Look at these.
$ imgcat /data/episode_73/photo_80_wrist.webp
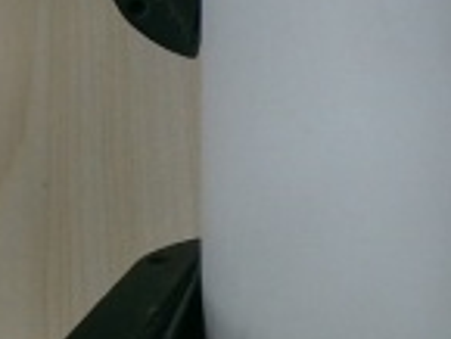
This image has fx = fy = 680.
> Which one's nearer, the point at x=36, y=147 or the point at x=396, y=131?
The point at x=396, y=131 sits closer.
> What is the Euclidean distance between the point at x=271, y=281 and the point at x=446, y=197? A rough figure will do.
About 21 mm, straight-line.
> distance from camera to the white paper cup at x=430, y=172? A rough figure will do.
The depth is 68 mm.
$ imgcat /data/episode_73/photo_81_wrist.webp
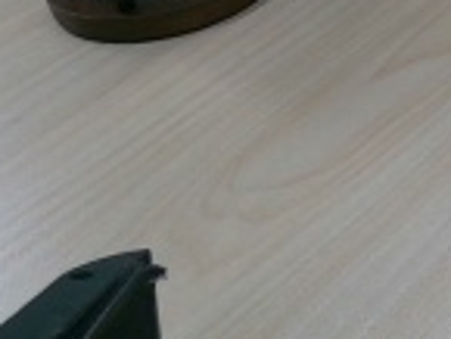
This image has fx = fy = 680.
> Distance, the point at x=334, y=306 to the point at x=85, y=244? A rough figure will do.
Looks like 80 mm.
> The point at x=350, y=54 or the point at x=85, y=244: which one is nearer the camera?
The point at x=85, y=244 is closest.
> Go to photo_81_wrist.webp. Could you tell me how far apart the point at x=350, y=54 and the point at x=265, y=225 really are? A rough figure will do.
Estimated: 91 mm.
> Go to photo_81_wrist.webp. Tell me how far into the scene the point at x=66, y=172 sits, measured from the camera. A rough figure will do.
I'd say 243 mm.
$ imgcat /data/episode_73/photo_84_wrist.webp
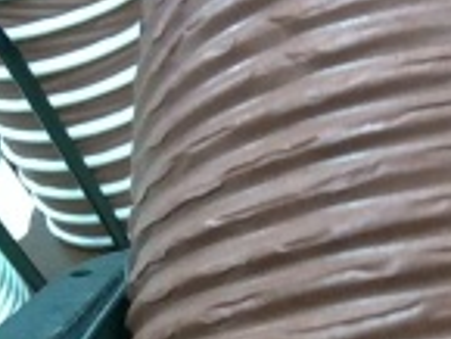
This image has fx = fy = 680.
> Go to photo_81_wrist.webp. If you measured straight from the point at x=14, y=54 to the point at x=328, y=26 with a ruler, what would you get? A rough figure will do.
My estimate is 132 mm.
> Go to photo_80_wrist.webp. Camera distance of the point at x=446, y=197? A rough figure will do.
It's about 67 mm away.
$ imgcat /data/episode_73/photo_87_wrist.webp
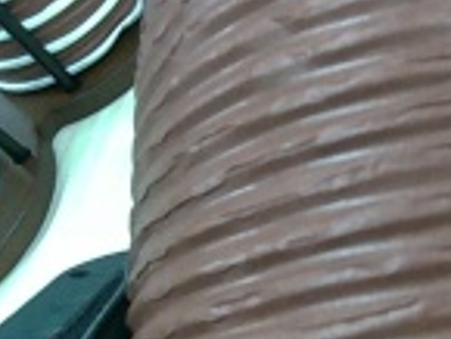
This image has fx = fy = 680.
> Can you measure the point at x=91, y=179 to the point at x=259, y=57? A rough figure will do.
Best guess: 243 mm.
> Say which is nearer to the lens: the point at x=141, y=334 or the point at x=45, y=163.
The point at x=141, y=334 is nearer.
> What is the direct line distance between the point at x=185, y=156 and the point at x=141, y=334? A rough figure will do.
About 19 mm.
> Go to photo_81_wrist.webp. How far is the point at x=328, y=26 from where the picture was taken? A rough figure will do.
Approximately 278 mm.
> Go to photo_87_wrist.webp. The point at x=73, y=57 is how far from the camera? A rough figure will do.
312 mm.
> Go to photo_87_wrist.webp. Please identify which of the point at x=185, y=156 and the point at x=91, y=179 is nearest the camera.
The point at x=185, y=156, I think.
